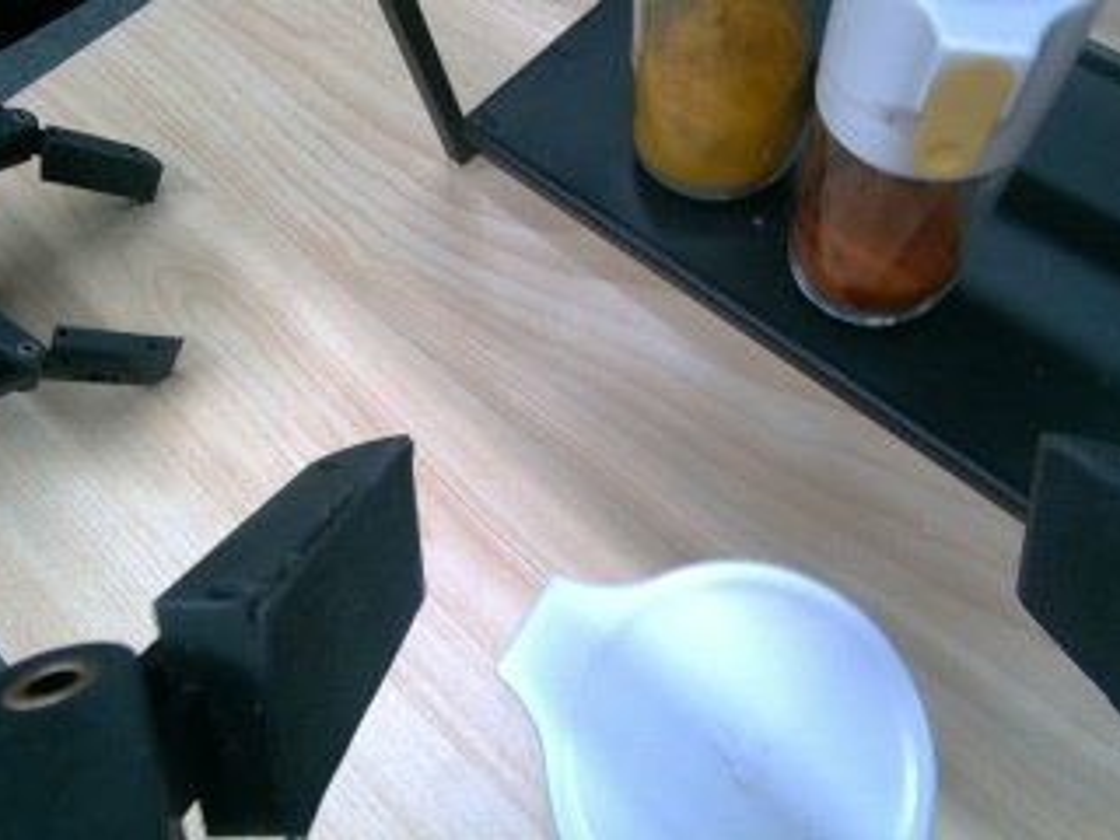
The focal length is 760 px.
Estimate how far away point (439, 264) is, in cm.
31.2
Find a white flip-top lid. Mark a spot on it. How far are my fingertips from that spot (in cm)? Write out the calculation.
Where the fingertips would meet: at (706, 464), depth ~ 11.2 cm
White flip-top lid: at (943, 71), depth ~ 15.5 cm
Ahead = object depth - fingertip depth = 15.5 - 11.2 = 4.3 cm
Right of the fingertips ~ 5.2 cm
Down from the fingertips ~ -7.8 cm
Straight-line distance = sqrt(ahead**2 + right**2 + down**2) = sqrt(4.3**2 + 5.2**2 + (-7.8)**2) = 10.3 cm
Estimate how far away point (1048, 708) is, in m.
0.232
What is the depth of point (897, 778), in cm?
11.3
